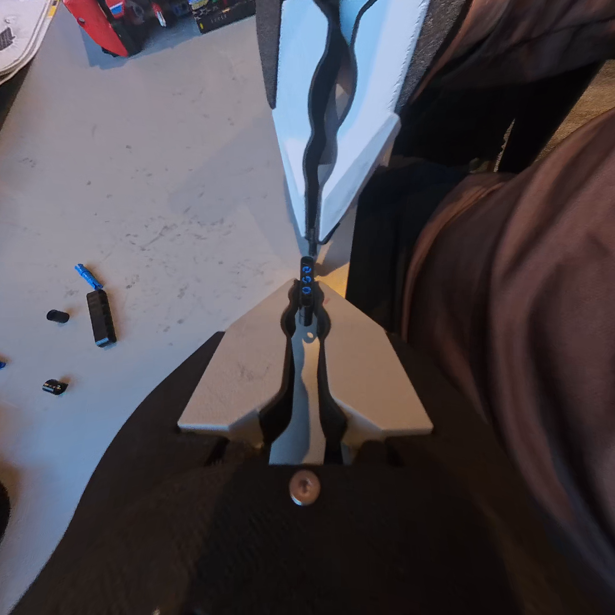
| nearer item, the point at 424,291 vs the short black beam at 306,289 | short black beam at 306,289 |
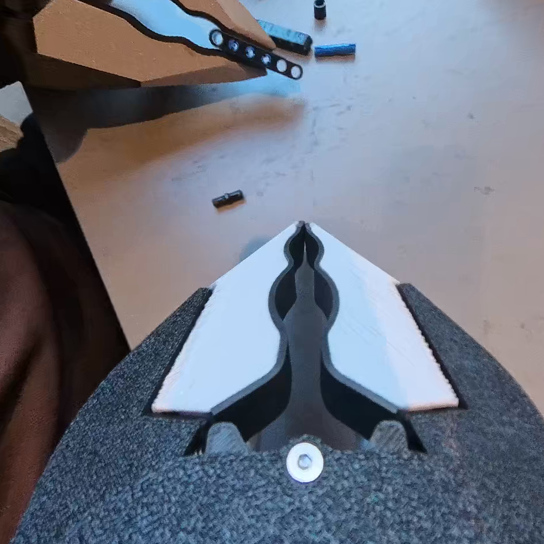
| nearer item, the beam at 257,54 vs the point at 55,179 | beam at 257,54 |
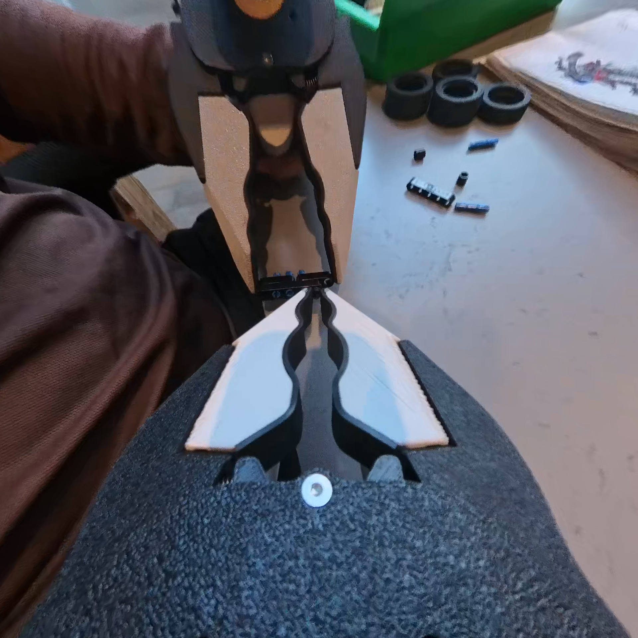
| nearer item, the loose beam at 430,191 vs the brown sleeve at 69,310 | brown sleeve |
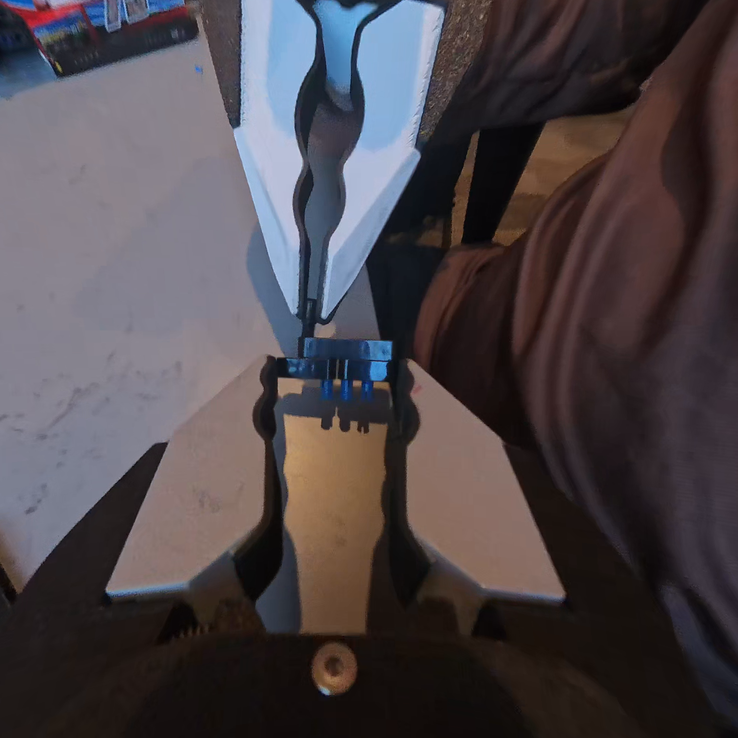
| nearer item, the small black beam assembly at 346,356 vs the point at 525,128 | small black beam assembly at 346,356 |
